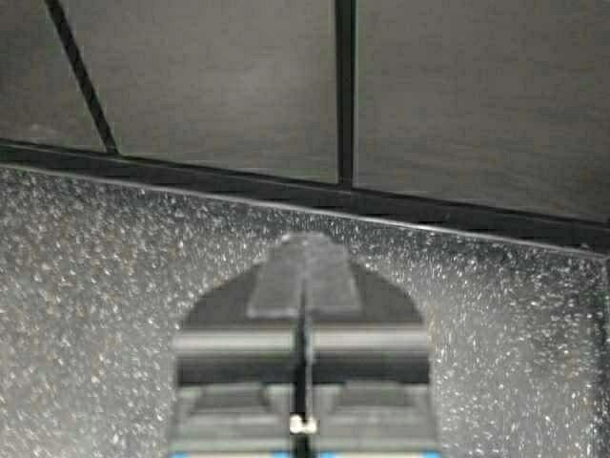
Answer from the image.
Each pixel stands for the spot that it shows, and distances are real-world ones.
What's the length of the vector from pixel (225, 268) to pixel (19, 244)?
51 centimeters
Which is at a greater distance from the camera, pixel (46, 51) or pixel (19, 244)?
pixel (19, 244)
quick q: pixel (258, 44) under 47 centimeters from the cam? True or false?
false
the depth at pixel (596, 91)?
104 centimeters
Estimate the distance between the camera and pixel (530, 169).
121 centimeters
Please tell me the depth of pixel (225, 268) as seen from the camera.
139 centimeters
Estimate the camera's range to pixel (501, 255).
137 centimeters
